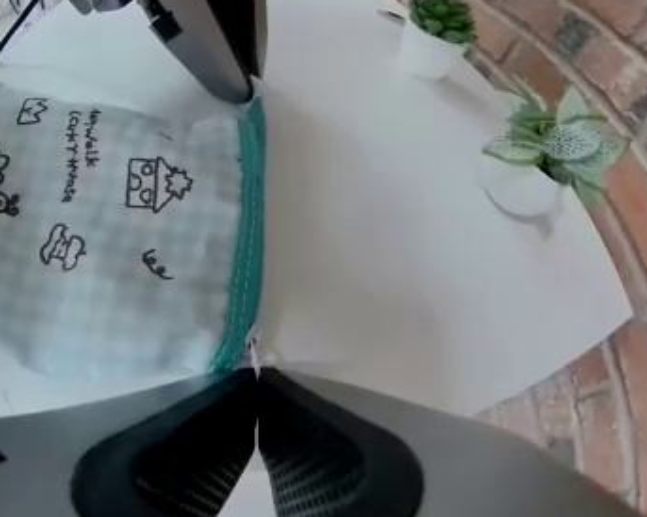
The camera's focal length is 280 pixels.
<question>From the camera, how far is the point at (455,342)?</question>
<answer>The camera is 5.5 in from the point at (455,342).</answer>
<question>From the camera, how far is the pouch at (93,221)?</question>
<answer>The camera is 3.4 in from the pouch at (93,221).</answer>
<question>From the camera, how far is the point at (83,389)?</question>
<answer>The camera is 3.1 in from the point at (83,389).</answer>
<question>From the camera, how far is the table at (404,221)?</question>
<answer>The camera is 6.5 in from the table at (404,221).</answer>
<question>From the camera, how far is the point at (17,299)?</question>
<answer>The camera is 2.6 in from the point at (17,299).</answer>
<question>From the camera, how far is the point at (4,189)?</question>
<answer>The camera is 2.7 in from the point at (4,189).</answer>
